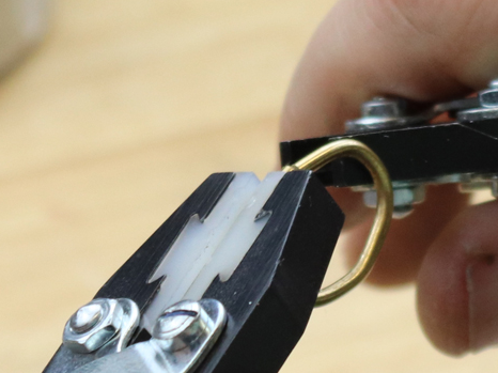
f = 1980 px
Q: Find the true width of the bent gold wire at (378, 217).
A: 0.7 inches.
